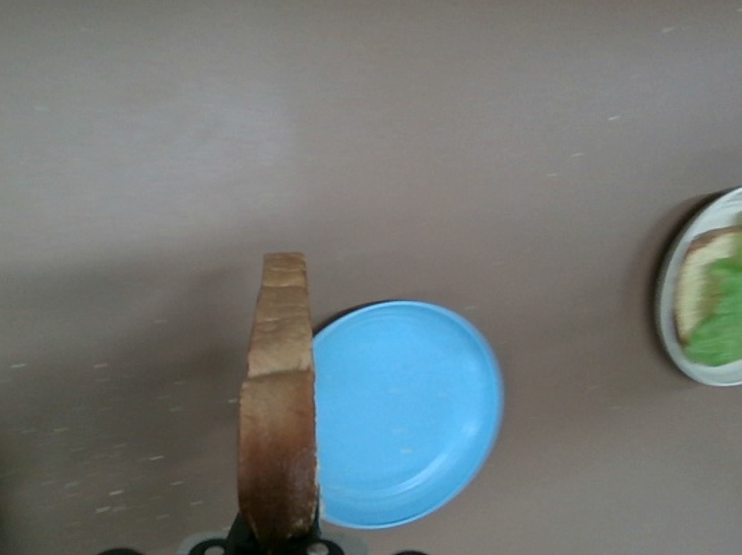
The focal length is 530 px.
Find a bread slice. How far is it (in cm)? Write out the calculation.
Location: (277, 485)
Endpoints: (241, 399), (314, 399)
Size in pixels = 314 - 241 = 73 px
True size ≈ 1.8 cm
Depth = focal length * true size / size in pixels = 530 * 1.8 / 73 = 13.1 cm
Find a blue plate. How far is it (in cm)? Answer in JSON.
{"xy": [407, 373], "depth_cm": 44.6}
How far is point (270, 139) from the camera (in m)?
0.384
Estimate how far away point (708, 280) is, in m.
0.482
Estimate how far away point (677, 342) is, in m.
0.501
